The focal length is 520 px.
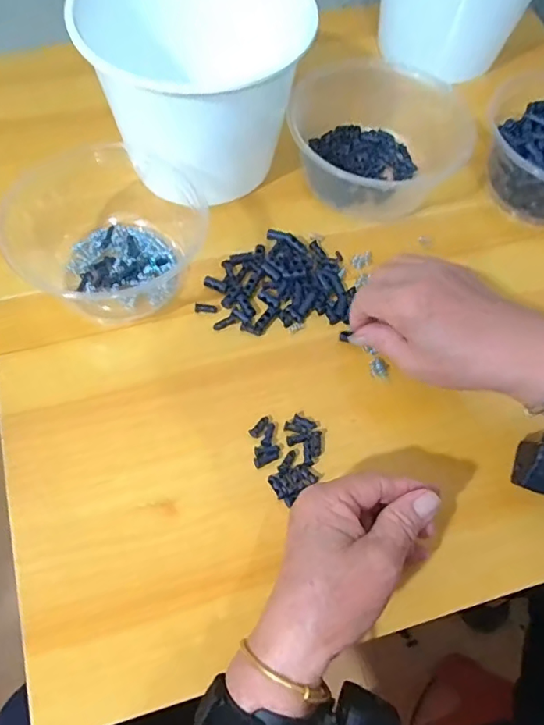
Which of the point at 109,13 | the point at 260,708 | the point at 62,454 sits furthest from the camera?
the point at 109,13

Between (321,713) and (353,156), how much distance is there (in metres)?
0.42

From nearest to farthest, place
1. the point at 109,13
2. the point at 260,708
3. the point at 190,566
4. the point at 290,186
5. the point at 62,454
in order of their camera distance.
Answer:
the point at 260,708, the point at 190,566, the point at 62,454, the point at 109,13, the point at 290,186

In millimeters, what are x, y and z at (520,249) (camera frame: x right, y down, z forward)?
(201, -89, 440)

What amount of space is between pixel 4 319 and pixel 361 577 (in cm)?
30.1

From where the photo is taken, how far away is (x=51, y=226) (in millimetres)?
401

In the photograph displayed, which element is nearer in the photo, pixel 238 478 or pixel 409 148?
pixel 238 478

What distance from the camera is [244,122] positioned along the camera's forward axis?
39.2cm

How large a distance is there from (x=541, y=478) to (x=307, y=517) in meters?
0.15

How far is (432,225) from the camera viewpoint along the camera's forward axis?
1.440ft

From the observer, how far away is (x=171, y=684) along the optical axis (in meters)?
0.27

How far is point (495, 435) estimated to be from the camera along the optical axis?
14.39 inches

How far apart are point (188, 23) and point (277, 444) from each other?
0.983ft

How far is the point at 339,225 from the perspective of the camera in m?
0.44

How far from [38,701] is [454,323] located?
30.8 centimetres

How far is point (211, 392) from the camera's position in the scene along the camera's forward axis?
1.170 ft

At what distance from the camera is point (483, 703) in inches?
21.07

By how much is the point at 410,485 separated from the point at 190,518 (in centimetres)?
13.2

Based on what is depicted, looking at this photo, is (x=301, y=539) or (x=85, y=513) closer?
(x=301, y=539)

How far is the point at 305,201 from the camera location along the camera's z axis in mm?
450

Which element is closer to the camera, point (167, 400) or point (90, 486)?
point (90, 486)

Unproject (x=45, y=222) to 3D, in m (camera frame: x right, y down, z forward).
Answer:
(-0.170, -0.103, 0.400)

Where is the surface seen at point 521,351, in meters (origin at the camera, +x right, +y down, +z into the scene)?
(0.139, -0.004, 0.297)
